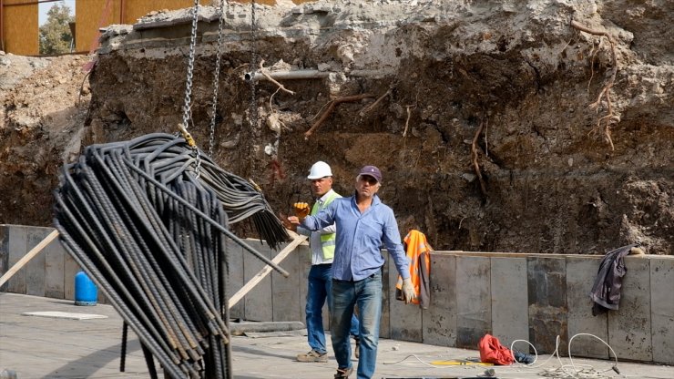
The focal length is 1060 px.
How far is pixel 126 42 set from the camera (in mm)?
21484

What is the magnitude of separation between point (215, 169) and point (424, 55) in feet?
29.8

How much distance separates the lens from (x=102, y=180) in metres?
6.94

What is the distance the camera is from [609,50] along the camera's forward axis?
14742mm

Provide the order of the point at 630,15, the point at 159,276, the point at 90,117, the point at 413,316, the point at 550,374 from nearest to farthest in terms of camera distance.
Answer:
the point at 159,276, the point at 550,374, the point at 413,316, the point at 630,15, the point at 90,117

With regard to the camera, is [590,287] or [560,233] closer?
[590,287]

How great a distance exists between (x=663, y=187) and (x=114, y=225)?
9533 mm

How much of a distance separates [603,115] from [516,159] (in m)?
1.61

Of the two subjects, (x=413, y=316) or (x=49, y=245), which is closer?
(x=413, y=316)

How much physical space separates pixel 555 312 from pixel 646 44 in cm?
536

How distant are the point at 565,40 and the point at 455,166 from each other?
2585 millimetres

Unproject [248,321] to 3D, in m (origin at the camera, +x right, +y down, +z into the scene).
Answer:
(-1.19, 1.77, 14.24)

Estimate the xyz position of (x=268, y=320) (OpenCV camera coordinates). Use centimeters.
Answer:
(-91, 173, 1401)

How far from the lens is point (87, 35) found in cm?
2920

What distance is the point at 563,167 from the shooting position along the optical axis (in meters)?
15.3

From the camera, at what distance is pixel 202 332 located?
6.82 meters

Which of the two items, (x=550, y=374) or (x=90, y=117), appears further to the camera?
(x=90, y=117)

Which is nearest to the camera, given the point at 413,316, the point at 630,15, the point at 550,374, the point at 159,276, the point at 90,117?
the point at 159,276

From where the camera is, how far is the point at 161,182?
7.05 metres

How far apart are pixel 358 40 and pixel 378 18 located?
582 mm

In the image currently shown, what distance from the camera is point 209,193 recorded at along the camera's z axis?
284 inches

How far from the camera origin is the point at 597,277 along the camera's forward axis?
35.6 feet

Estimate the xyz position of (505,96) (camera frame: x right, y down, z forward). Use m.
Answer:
(2.52, -1.40, 15.91)
